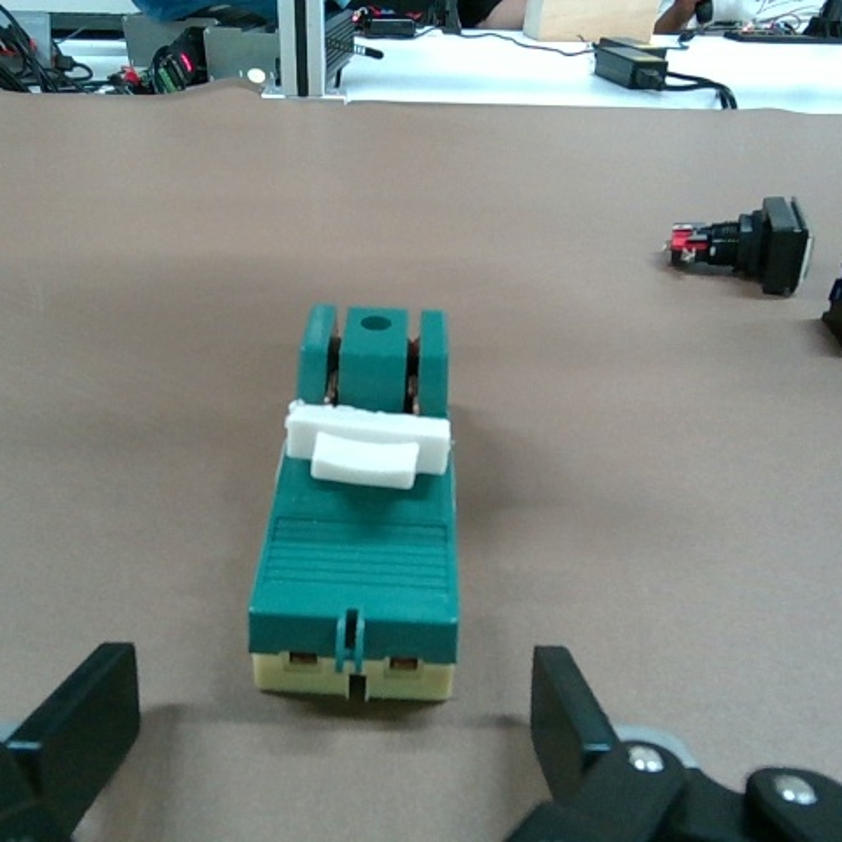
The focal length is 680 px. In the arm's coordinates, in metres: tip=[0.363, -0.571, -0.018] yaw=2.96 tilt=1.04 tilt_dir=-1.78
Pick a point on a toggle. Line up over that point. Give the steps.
Toggle: at (369, 446)
Where the gripper would land: (336, 685)
Gap right in the picture ≈ 0.006 m
Gap up in the picture ≈ 0.027 m
Picture right, in the arm's axes = (cos(yaw), sin(yaw)) = (cos(2.96), sin(2.96)) = (-0.984, 0.181)
Picture up, in the arm's axes = (-sin(yaw), cos(yaw)) = (-0.181, -0.984)
Move = gap right * picture right + gap up * picture up = 0.006 * (-0.984, 0.181) + 0.027 * (-0.181, -0.984) = (-0.011, -0.025) m
New position = tip + move = (0.363, -0.571) + (-0.011, -0.025) = (0.352, -0.596) m
Distance to move = sqrt((-0.011)^2 + (-0.025)^2) = 0.027 m
Lined up before moving (within 0.02 m)? 0.027 >= 0.02, so no
